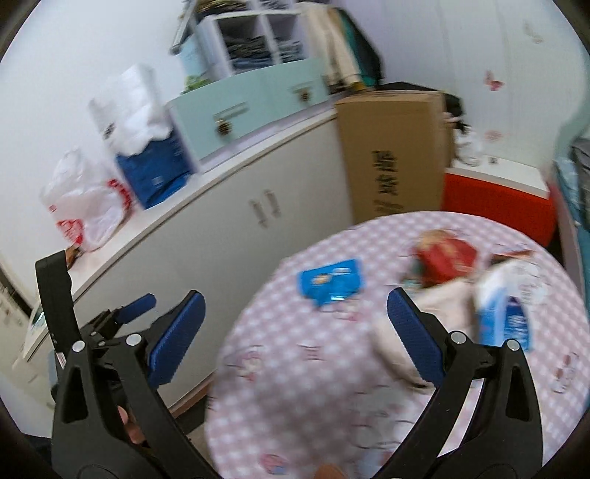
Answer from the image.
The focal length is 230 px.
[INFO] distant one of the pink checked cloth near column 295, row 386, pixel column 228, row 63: pixel column 228, row 63
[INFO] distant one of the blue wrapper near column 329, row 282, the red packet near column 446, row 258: the blue wrapper
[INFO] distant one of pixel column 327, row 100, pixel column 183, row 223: pixel column 327, row 100
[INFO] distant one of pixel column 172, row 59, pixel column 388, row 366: pixel column 172, row 59
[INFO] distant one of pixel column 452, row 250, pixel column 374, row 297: pixel column 374, row 297
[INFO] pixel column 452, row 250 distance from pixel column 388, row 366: 15.8cm
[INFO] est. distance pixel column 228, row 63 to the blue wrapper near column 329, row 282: 82.1cm
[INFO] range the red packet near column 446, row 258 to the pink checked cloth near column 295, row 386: 23.0cm
